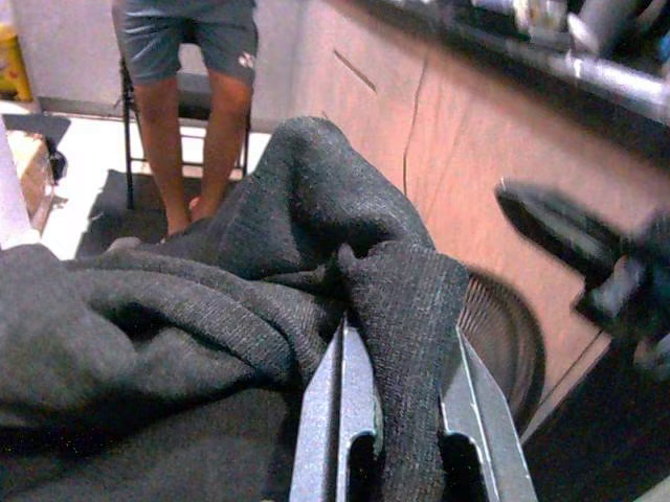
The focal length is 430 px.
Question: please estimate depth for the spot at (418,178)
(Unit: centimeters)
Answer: Roughly 102.2 centimetres.

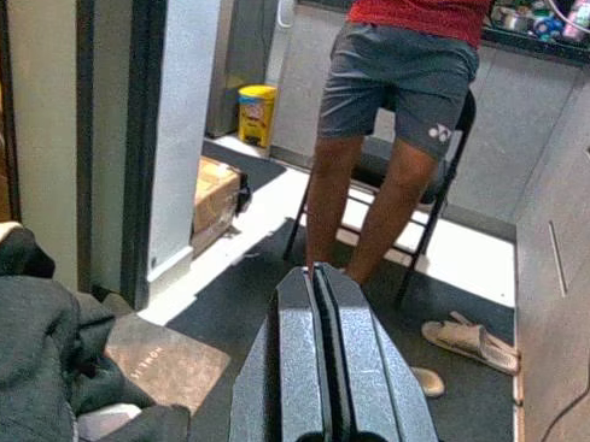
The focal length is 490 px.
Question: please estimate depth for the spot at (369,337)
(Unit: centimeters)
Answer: Roughly 8.4 centimetres.

